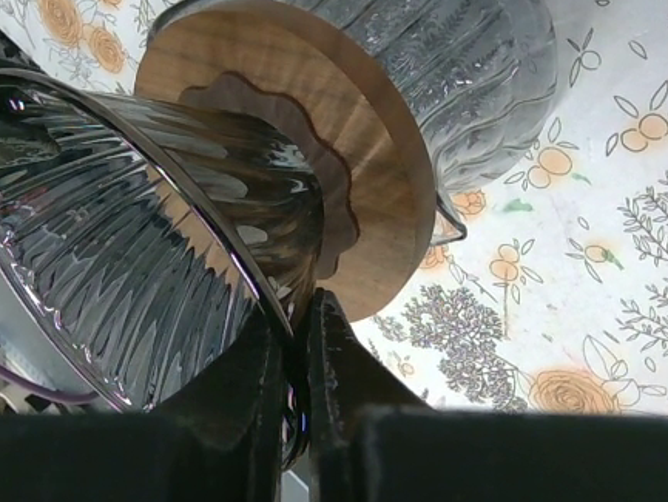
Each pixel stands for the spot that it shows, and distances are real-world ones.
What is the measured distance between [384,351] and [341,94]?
9.40 inches

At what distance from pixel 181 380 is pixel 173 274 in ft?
0.100

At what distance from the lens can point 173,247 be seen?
176 mm

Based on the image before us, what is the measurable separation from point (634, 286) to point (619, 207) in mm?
36

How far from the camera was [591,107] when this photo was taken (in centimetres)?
21.8

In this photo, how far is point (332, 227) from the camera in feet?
0.532

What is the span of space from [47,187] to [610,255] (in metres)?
0.208

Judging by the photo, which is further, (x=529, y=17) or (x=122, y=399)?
(x=529, y=17)

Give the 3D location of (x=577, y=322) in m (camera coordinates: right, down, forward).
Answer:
(0.107, 0.031, 0.273)

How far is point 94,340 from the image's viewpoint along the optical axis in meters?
0.174

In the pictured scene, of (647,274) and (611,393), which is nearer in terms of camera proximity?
(647,274)

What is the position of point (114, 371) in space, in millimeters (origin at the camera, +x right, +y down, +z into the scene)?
(-64, 35, 174)

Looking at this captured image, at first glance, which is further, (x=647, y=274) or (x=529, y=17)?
(x=647, y=274)

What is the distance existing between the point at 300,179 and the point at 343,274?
0.032 metres

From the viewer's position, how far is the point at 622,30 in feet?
0.651

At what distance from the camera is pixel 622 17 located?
196mm

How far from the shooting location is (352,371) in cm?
9.2

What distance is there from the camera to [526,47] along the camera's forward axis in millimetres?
201

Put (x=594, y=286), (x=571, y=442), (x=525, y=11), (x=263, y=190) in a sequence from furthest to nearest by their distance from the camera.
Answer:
(x=594, y=286)
(x=525, y=11)
(x=263, y=190)
(x=571, y=442)

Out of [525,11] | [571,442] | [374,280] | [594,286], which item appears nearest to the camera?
[571,442]

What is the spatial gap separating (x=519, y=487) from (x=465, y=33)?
0.176 meters

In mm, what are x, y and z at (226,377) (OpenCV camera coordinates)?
(-16, 18, 89)

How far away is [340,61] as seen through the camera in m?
0.140
